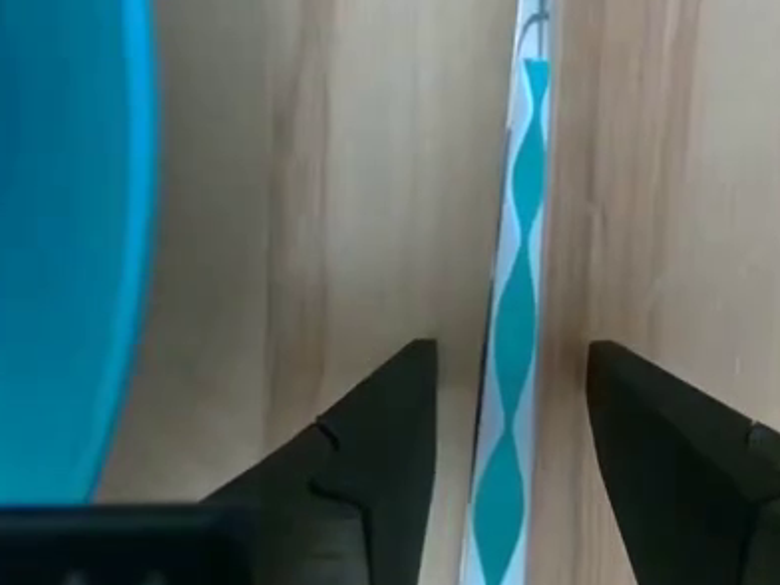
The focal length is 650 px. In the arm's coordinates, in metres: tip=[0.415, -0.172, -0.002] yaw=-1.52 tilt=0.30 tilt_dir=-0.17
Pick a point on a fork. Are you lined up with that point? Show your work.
Fork: pixel (516, 297)
Where the gripper would land: (516, 375)
Error right in the image ≈ 0.000 m
Error up in the image ≈ 0.014 m
Image right, in the arm's axes = (cos(yaw), sin(yaw)) = (cos(-1.52), sin(-1.52)) = (0.051, -0.999)
Image up, in the arm's axes = (-sin(yaw), cos(yaw)) = (0.999, 0.051)
Move = error right × image right + error up × image up = 0.000 × (0.051, -0.999) + 0.014 × (0.999, 0.051) = (0.014, 0.001) m
Target = tip + move = (0.415, -0.172) + (0.014, 0.001) = (0.429, -0.171) m
Distance to move = √(0.014² + 0.001²) = 0.014 m
Lined up (within 0.02 m)? 0.014 < 0.02, so yes
